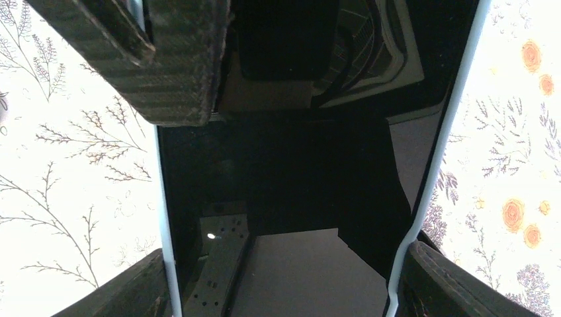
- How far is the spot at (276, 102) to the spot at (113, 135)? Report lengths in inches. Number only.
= 5.7
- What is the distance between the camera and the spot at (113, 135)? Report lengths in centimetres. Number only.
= 17.6
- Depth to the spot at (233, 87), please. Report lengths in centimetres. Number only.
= 7.4
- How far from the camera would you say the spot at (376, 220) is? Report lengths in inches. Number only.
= 3.4
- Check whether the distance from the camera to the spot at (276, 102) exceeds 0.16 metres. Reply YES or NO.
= NO
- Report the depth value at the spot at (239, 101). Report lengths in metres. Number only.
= 0.075
